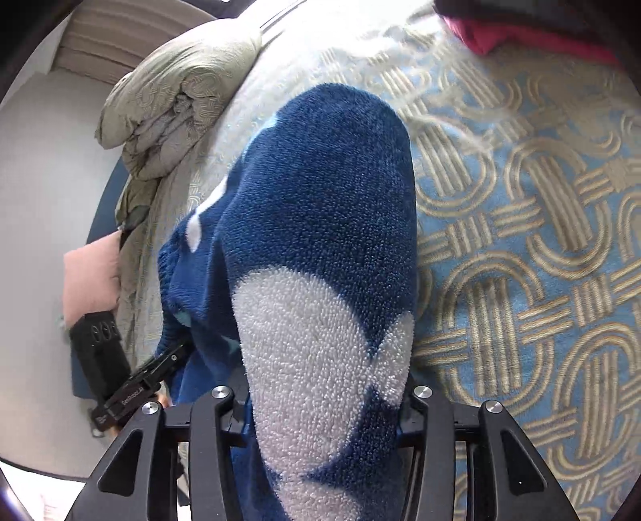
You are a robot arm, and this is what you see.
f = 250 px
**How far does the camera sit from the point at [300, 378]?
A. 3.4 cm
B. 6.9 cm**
B

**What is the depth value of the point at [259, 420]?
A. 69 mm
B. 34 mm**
A

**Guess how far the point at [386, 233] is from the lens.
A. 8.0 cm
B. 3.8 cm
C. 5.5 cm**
A

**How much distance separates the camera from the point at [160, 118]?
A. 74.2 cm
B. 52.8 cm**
B

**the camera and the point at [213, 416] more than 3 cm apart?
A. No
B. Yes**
B

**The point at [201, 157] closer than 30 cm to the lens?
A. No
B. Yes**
A

